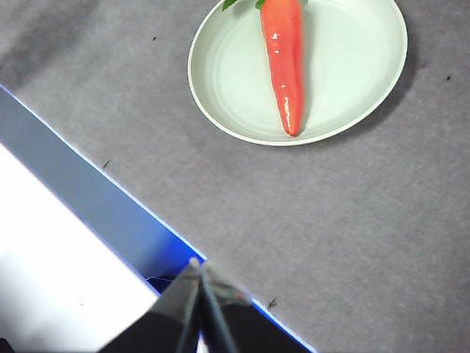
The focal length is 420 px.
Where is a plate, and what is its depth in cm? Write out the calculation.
Position in the image: (355, 36)
Edges: (193, 97), (405, 24)
Span in the image = sqrt((405 - 193)**2 + (97 - 24)**2) = 224 px
True span ~ 19.6 cm
Depth = focal length * true span / span in the image = 420 * 19.6 / 224 = 36.8 cm
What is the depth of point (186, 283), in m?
0.113
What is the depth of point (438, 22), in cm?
38.1
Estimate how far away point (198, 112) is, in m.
0.423
